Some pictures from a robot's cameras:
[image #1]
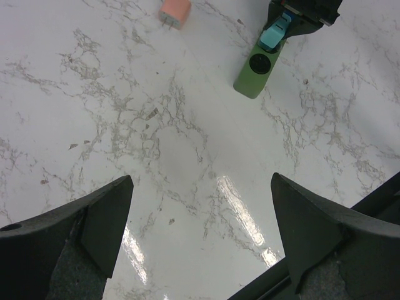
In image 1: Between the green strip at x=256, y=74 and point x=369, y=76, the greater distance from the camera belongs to point x=369, y=76.
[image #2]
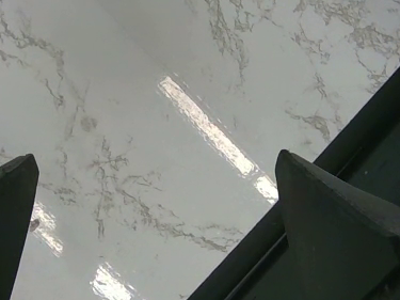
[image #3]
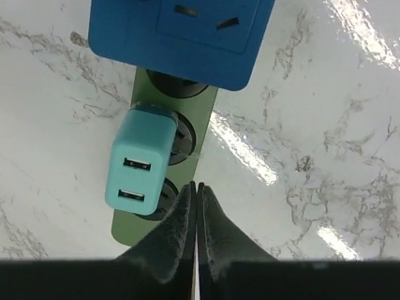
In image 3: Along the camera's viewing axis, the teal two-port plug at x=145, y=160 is 17 centimetres out.
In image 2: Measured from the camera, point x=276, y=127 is 39 centimetres away.
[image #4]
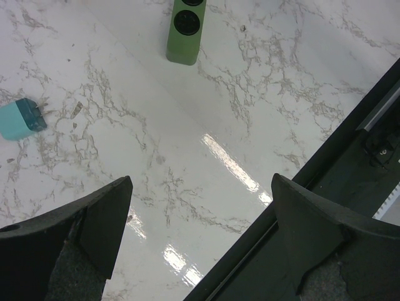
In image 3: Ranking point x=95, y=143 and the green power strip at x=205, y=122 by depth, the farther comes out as point x=95, y=143.
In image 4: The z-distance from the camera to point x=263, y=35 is 40 centimetres.
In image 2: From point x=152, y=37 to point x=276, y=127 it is 14 centimetres.
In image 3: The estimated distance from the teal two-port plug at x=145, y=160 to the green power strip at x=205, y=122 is 5 centimetres.
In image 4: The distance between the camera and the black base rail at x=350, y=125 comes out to 42 centimetres.
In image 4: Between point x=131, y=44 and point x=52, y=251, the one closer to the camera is point x=52, y=251.
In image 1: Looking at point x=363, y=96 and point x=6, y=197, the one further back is point x=363, y=96.
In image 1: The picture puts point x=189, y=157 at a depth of 39 centimetres.
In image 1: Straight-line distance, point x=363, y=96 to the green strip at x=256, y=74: 23 centimetres.
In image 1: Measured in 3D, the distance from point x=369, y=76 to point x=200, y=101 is 34 centimetres.
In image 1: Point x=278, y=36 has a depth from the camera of 37 centimetres.
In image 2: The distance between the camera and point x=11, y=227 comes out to 12 centimetres.
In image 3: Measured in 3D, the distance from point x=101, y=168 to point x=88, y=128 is 3 centimetres.
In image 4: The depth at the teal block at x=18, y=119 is 30 centimetres.
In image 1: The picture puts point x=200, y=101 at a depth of 41 centimetres.
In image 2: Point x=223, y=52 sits 37 centimetres from the camera.
